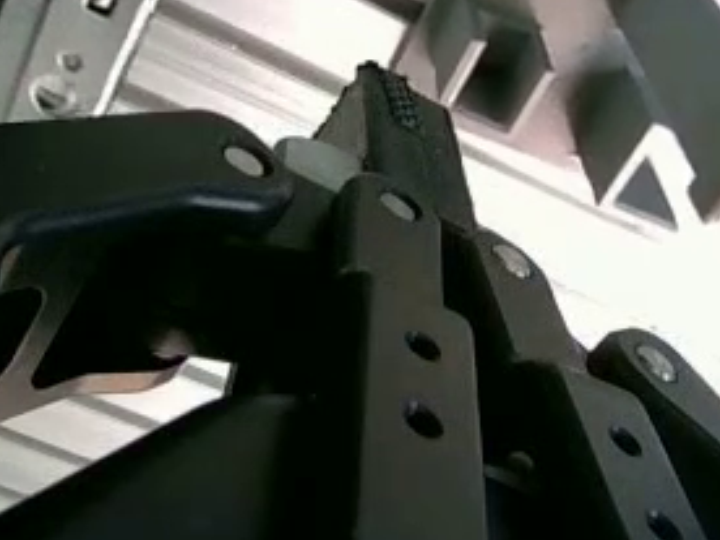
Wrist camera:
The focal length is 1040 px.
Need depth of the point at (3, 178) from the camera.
9 centimetres
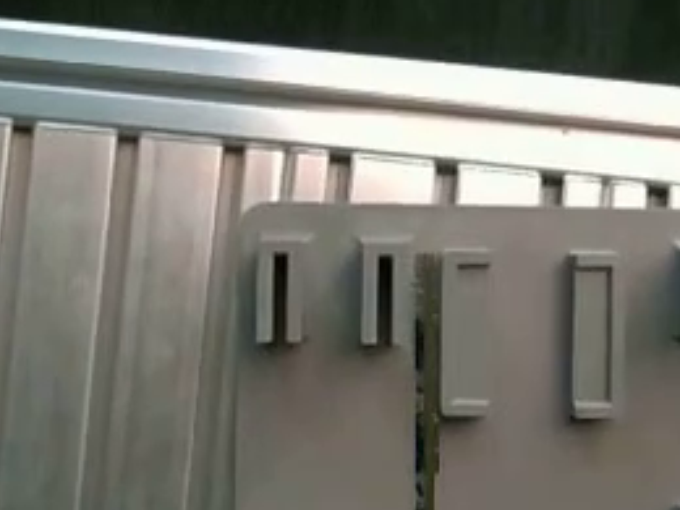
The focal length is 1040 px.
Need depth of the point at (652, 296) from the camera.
38 centimetres
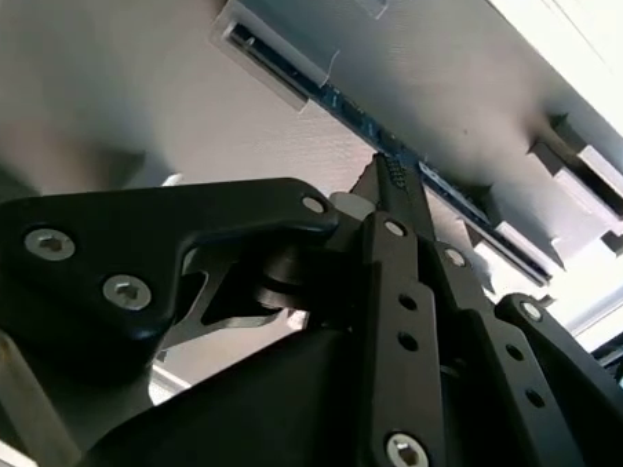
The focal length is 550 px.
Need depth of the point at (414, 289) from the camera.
10 centimetres
